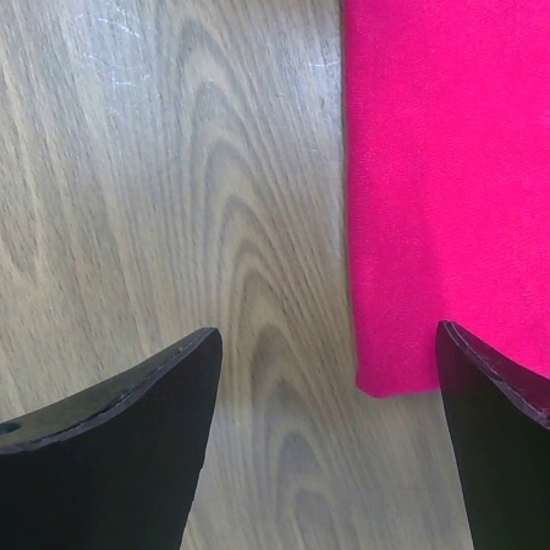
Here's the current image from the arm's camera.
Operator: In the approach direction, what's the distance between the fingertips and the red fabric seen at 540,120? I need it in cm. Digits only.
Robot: 6.4
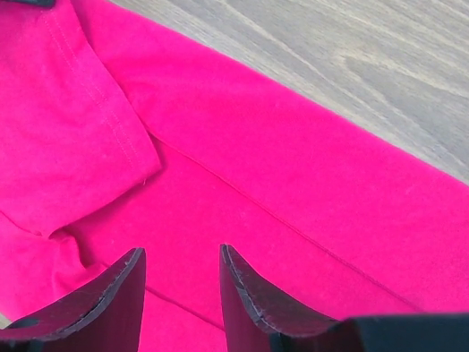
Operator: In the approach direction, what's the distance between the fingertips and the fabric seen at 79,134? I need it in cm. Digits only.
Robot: 13.8
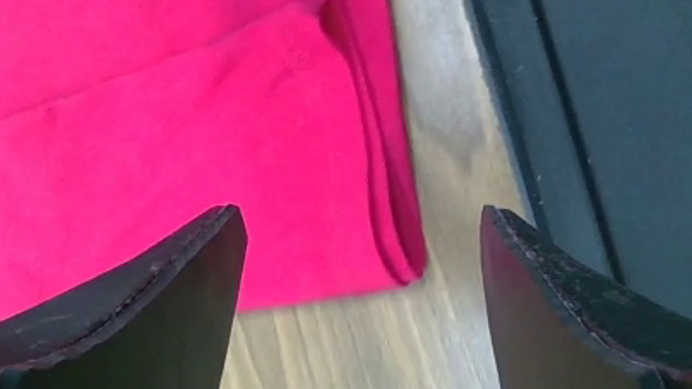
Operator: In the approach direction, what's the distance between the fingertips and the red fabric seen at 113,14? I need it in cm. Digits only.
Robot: 13.4
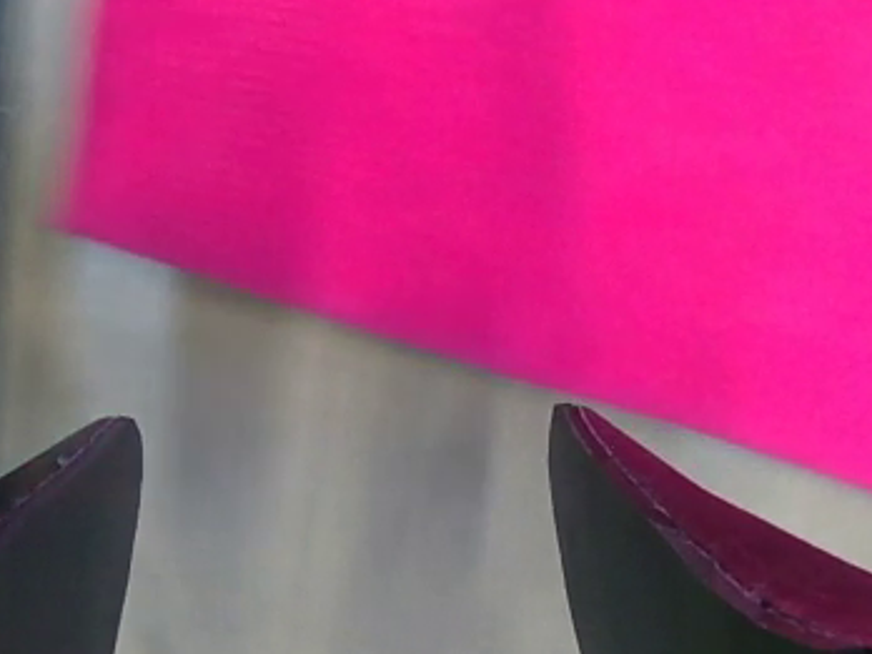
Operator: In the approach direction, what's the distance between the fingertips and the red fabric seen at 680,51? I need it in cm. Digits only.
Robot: 5.2
